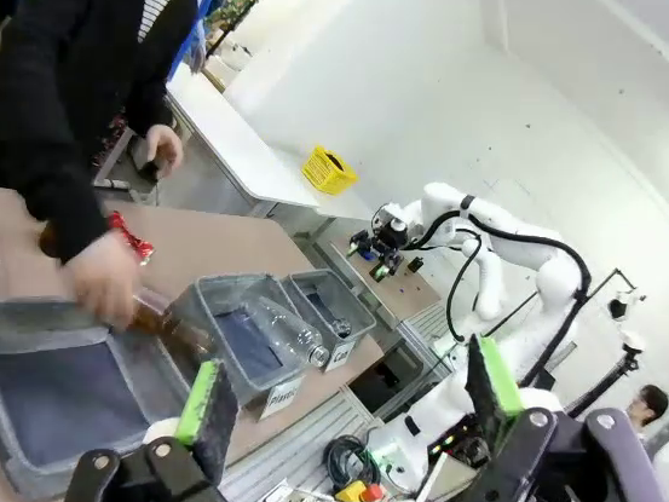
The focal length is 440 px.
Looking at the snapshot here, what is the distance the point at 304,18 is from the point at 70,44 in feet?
5.912

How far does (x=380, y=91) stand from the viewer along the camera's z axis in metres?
3.055

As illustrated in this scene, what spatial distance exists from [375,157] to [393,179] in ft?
0.880

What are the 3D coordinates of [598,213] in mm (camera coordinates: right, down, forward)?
(2152, -297, 3132)

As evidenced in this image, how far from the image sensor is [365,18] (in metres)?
2.245

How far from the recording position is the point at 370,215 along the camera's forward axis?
3.210 meters

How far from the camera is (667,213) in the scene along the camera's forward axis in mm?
2855

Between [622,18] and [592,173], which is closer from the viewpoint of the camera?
[622,18]

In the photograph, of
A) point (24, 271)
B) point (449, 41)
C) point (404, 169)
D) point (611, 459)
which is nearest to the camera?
point (611, 459)

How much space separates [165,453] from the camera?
0.093 m

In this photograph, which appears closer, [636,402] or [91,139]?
[91,139]

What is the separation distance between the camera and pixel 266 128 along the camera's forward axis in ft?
8.237

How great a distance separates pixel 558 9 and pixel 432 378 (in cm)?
240.4

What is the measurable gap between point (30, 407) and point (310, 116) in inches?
100.05

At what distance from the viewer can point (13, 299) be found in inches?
16.94

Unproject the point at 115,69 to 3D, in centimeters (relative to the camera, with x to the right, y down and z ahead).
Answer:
(-40.9, -33.9, 70.3)

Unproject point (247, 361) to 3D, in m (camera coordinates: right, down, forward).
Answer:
(-0.171, 0.217, 0.835)

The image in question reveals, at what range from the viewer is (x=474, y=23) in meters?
3.109

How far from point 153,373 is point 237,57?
255.0cm

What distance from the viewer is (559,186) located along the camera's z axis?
10.727ft

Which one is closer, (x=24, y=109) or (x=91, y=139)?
(x=24, y=109)

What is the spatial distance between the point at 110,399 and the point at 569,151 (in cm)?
364.3

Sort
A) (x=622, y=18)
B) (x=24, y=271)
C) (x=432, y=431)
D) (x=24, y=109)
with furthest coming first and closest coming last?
(x=622, y=18) > (x=432, y=431) > (x=24, y=271) > (x=24, y=109)
